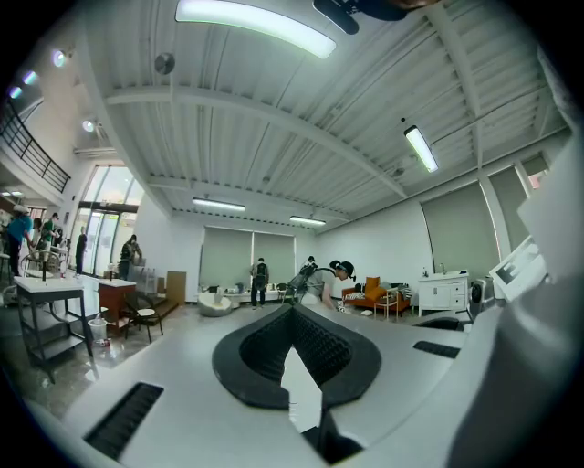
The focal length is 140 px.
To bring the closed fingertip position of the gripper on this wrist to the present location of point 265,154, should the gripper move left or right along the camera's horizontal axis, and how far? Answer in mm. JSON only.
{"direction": "left", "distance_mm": 433}

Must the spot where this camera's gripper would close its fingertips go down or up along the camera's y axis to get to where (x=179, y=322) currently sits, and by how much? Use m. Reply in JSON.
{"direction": "down", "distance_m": 1.735}

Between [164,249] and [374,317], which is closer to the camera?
[374,317]

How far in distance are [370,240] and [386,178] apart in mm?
2144

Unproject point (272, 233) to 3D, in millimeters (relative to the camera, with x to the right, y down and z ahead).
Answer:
(-771, -52, 5310)

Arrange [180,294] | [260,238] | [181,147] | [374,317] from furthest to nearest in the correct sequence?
[260,238], [180,294], [374,317], [181,147]

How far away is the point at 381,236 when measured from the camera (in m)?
3.57

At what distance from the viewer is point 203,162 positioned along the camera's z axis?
2022 millimetres

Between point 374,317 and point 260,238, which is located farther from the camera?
point 260,238

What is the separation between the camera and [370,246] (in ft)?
12.55

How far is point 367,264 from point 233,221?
4640mm

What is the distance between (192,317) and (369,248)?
506.9 cm

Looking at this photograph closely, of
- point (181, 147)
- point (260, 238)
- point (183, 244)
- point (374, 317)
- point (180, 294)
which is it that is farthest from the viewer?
point (260, 238)

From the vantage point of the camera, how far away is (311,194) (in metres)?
3.27

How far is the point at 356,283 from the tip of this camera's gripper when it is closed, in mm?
4693

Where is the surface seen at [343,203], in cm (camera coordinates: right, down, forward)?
(144.0, -88.4, 366.7)

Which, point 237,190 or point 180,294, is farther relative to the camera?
point 180,294

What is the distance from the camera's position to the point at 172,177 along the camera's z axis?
220.6 cm

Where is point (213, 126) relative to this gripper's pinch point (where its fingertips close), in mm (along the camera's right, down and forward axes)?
(-1054, -1505, 1301)

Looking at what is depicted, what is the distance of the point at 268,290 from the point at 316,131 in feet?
16.39

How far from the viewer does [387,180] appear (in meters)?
2.25

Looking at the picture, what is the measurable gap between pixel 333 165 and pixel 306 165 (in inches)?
19.48

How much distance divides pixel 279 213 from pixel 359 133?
3190 mm

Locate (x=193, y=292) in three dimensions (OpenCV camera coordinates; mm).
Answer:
(-3063, 1784, 3576)

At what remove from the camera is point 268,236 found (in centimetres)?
533.3

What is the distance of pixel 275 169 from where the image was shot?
239.7cm

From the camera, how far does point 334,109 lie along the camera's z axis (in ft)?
4.12
